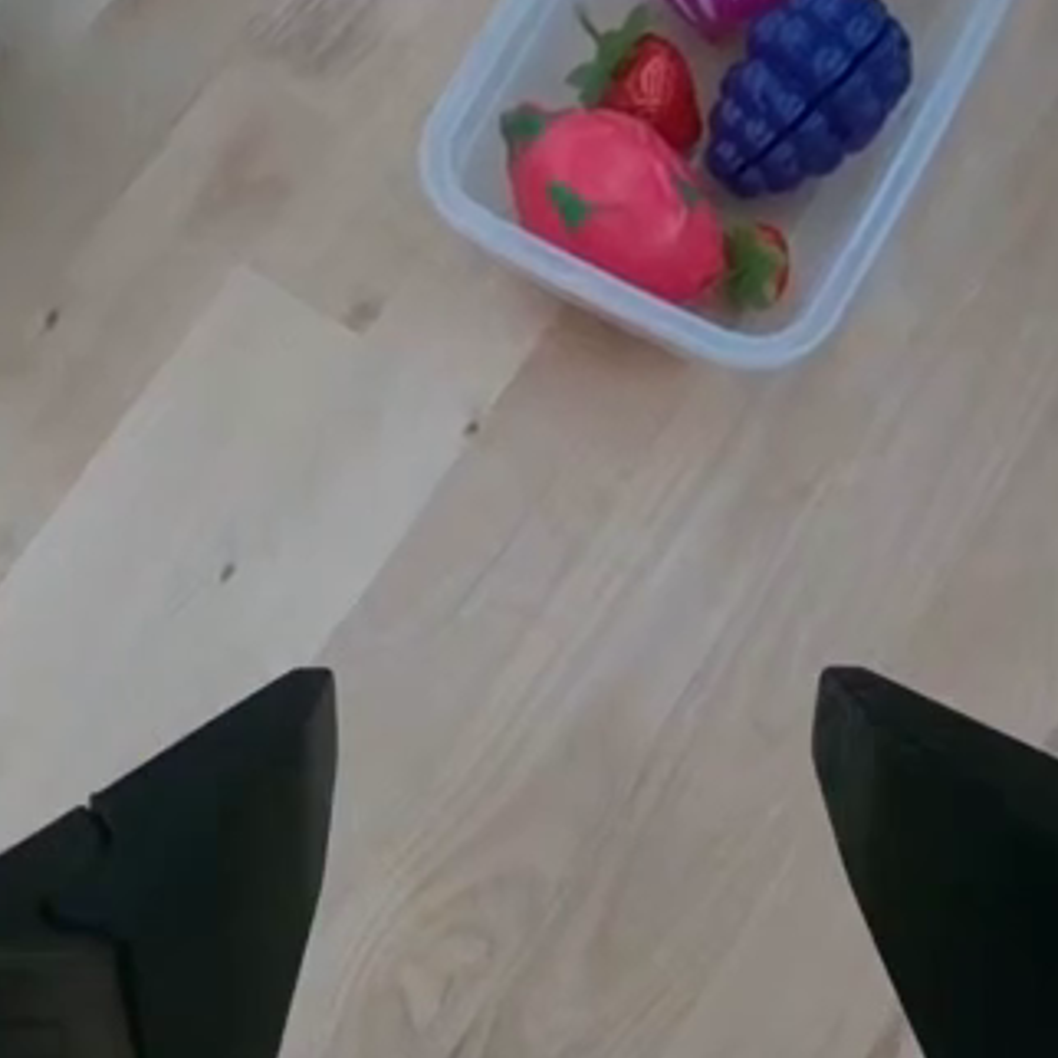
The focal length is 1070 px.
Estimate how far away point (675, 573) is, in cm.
31.3
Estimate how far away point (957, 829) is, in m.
0.08
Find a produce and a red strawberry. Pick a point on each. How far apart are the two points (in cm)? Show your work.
Produce: at (819, 83), depth ≈ 29.4 cm
Red strawberry: at (635, 73), depth ≈ 31.0 cm
Difference across the image ≈ 5.0 cm
Depth difference = 31.0 − 29.4 = 1.6 cm
Straight-line distance = √(difference across the image² + depth difference²) = √(5.0² + 1.6²) = 5.2 cm
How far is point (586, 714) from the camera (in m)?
0.31
